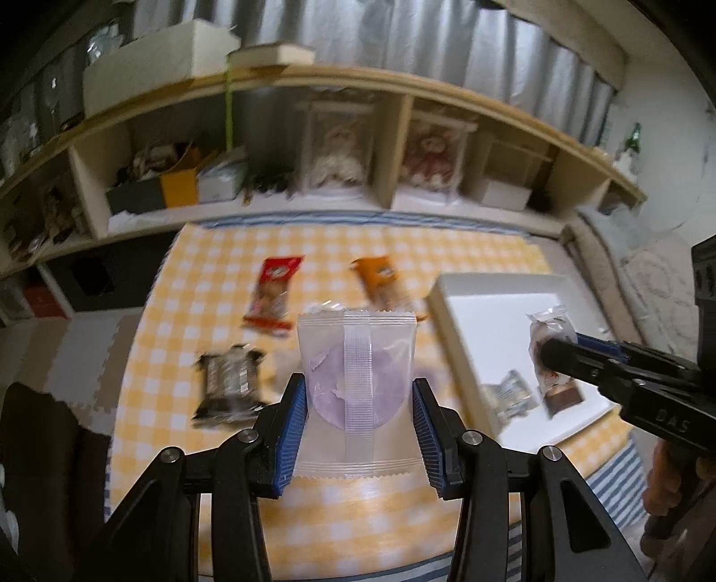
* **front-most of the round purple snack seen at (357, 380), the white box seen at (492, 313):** The round purple snack
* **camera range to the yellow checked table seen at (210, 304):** 368 mm
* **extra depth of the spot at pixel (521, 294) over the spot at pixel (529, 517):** 429 mm
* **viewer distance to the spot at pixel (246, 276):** 410 mm
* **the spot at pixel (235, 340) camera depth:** 343 mm
